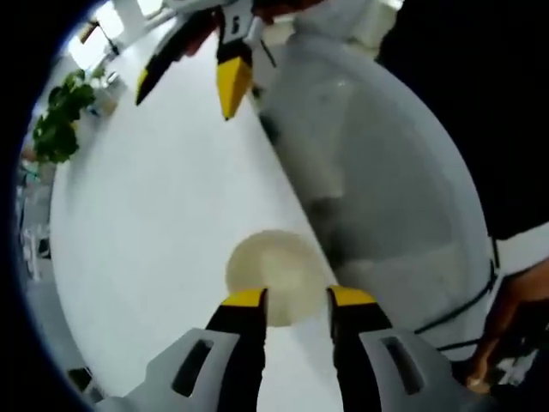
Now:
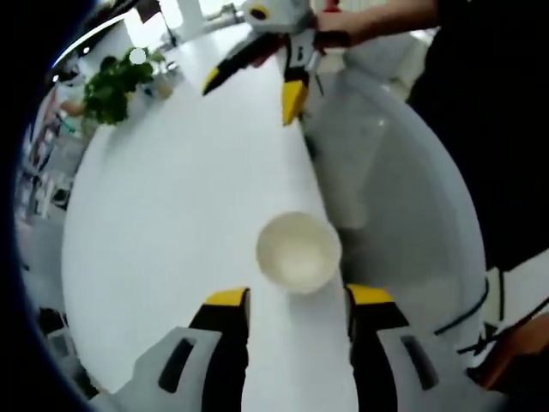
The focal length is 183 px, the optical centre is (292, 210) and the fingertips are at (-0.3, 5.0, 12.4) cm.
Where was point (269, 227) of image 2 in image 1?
[242, 245]
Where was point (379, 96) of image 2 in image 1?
[337, 55]
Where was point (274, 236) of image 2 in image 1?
[250, 252]
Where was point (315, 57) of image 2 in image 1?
[255, 24]
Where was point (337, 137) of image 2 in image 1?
[297, 109]
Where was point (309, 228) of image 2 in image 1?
[284, 242]
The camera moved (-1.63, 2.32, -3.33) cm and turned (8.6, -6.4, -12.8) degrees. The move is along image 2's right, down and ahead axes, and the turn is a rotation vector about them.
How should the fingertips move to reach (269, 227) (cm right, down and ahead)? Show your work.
In image 1: (242, 245)
Lens distortion: small
With the camera's turn undone = (242, 245) rotated by (-8.6, 6.4, 12.8) degrees = (252, 263)
Disparity in y = 263 - 227 = 36 px
Pixels from centre = 263 - 210 = 53 px
Depth = (focal length · move down - pixels from centre · move ahead) / disparity = (183 · 2.32 - 53 · (-3.33)) / 36 = (424.56 - (-176.49)) / 36 = 601.05 / 36 = 16.7 cm
Right of the camera = (x - centre x) · depth / focal length = (269 - 292) · 16.7 / 183 = -2.1 cm
Down from the camera = (y - centre y) · depth / focal length = (227 - 210) · 16.7 / 183 = 1.6 cm
From the fingertips = (right, down, depth) - fingertips = (-2.1, 1.6, 16.7) - (-0.3, 5.0, 12.4) = (-1.8, -3.4, 4.3) cm
If I closed now, would that point be between the fingertips? no
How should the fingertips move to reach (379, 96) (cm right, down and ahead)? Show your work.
In image 1: (337, 55)
Lens distortion: too large to triangulate
Depth ≈ 19.2 cm
Right of the camera ≈ 11.8 cm
Down from the camera ≈ -15.5 cm
From the fingertips = (right, down, depth) - fingertips = (11.8, -15.5, 19.2) - (-0.3, 5.0, 12.4) = (12.1, -20.5, 6.8) cm
If I closed now, would that point be between the fingertips? no
